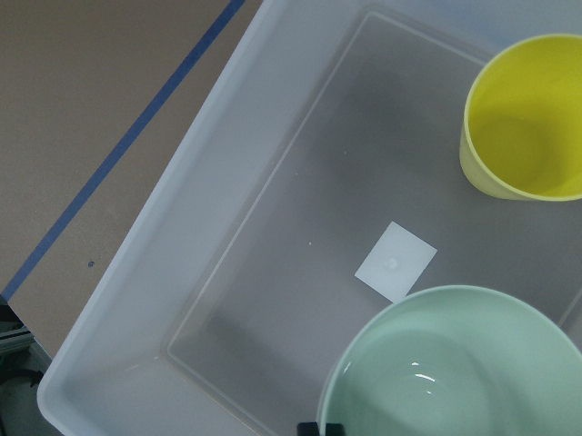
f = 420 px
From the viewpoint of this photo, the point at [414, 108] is 11.3 in away.
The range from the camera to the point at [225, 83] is 8.3 in.
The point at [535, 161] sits 10.5 in from the camera.
